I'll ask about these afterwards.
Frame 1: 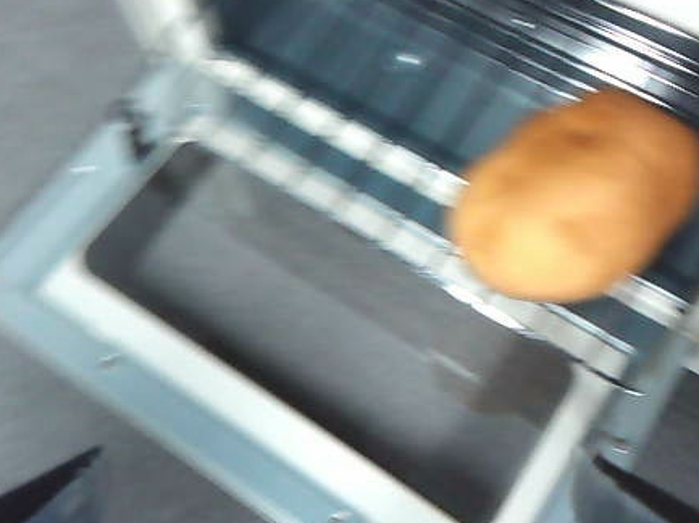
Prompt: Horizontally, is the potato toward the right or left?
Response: right

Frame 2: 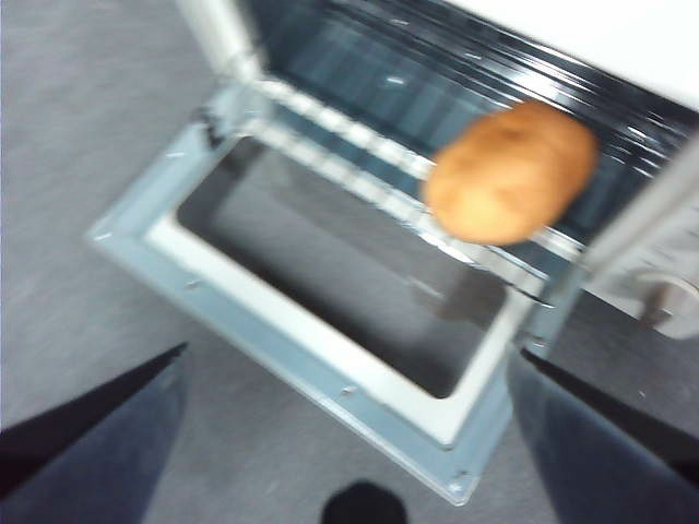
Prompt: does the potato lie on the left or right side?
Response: right

